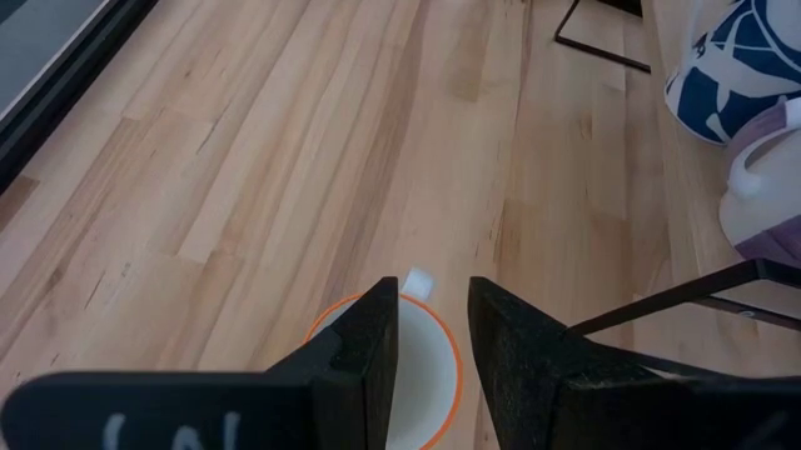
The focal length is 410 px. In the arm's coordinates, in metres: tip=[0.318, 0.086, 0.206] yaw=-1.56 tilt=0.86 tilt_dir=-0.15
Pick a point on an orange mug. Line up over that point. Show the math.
Orange mug: pixel (426, 374)
Going straight down, the gripper lands at: (363, 395)
Offset right in the picture ≈ 0.024 m
Offset up in the picture ≈ 0.001 m
Picture right, in the arm's axes = (cos(yaw), sin(yaw)) = (cos(-1.56), sin(-1.56)) = (0.011, -1.000)
Picture up, in the arm's axes = (-sin(yaw), cos(yaw)) = (1.000, 0.011)
Move = offset right * picture right + offset up * picture up = 0.024 * (0.011, -1.000) + 0.001 * (1.000, 0.011) = (0.001, -0.024) m
New position = tip + move = (0.318, 0.086) + (0.001, -0.024) = (0.319, 0.062) m
Distance to move = sqrt(0.001^2 + (-0.024)^2) = 0.024 m
Lined up before the move (within 0.02 m)? 0.024 >= 0.02, so no
